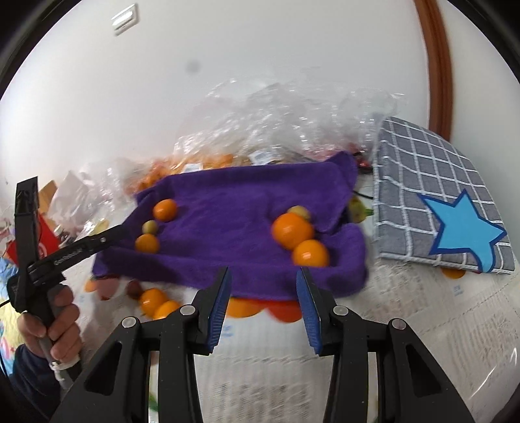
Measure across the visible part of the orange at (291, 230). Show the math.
Real size ≈ 3.6 cm
Edges: (279, 243), (304, 218)
Apparent size = √((304 − 279)² + (243 − 218)²) = 35 px
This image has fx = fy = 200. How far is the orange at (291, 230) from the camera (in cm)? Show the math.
Distance = focal length × real size / apparent size = 200 × 3.6 / 35 = 20.6 cm
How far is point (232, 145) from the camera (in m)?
0.411
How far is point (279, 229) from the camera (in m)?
0.204
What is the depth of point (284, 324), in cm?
15.9
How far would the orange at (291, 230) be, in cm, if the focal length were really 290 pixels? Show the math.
Distance = focal length × real size / apparent size = 290 × 3.6 / 35 = 29.8 cm
